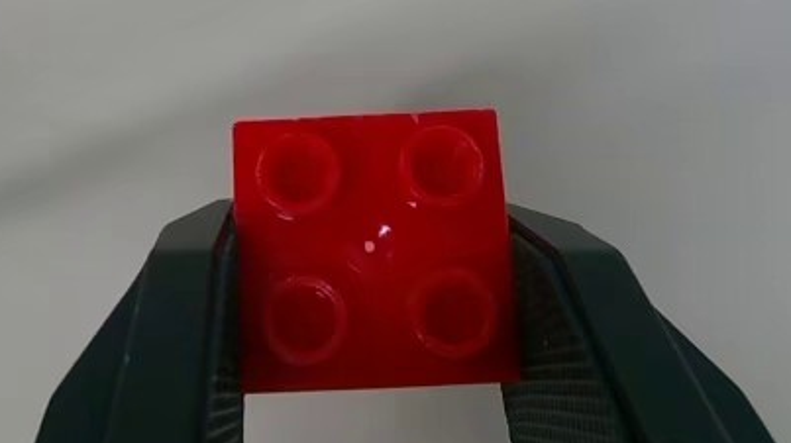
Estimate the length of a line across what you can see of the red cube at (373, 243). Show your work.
Actual size ≈ 2.9 cm
Edge pixels: (368, 116), (380, 386)
Size in pixels = √((380 - 368)² + (386 - 116)²) = 270 px
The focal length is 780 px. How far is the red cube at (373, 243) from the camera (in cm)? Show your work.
Depth = focal length · actual size / size in pixels = 780 · 2.9 / 270 = 8.4 cm
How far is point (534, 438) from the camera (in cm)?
7.7
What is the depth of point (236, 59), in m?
0.155
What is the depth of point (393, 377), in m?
0.080
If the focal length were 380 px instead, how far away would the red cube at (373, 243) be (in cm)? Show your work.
Depth = focal length · actual size / size in pixels = 380 · 2.9 / 270 = 4.1 cm
